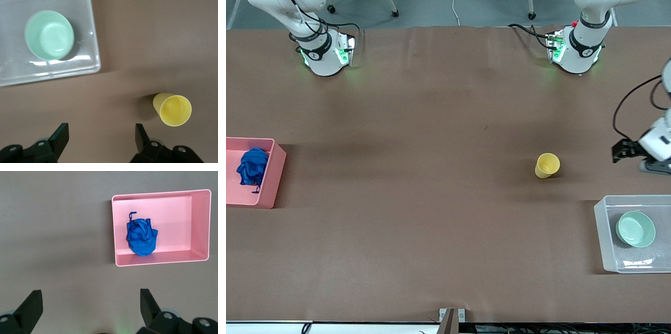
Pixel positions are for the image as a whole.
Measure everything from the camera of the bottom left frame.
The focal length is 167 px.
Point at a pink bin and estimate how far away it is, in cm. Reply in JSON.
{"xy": [202, 225], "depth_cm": 58.0}
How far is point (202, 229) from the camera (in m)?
0.582
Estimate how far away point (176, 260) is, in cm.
58.1
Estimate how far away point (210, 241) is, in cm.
65.0
